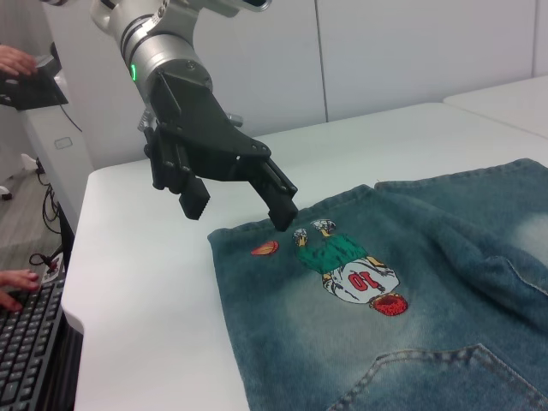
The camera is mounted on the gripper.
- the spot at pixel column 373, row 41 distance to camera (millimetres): 847
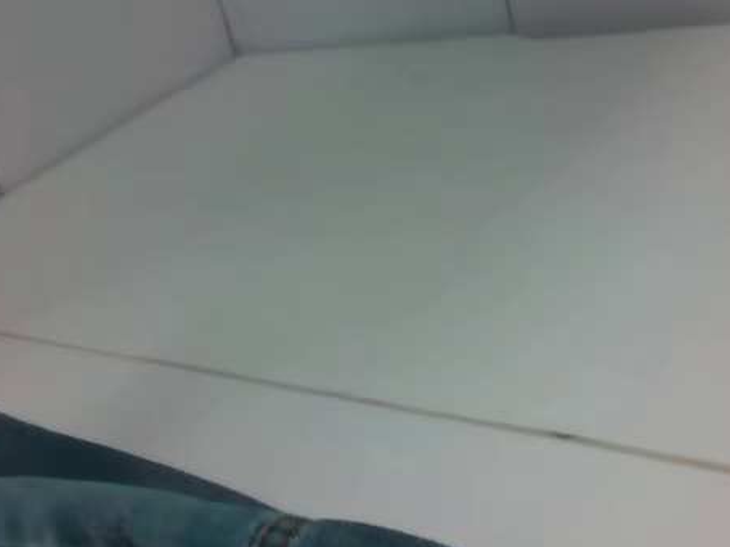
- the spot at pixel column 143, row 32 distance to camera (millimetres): 1139
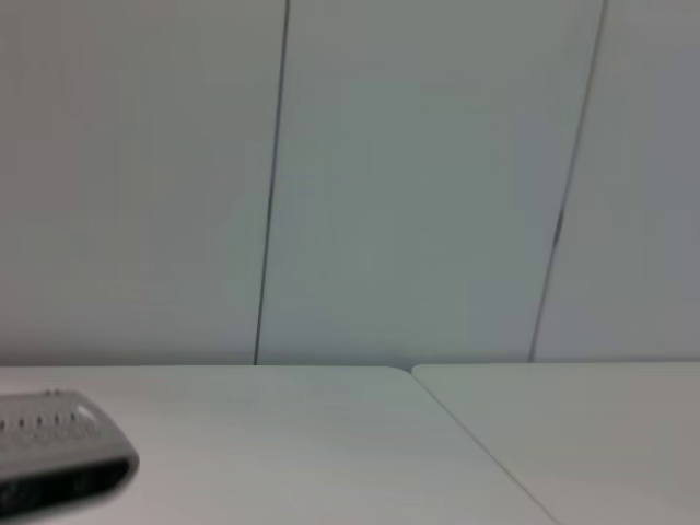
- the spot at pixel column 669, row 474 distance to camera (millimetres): 675
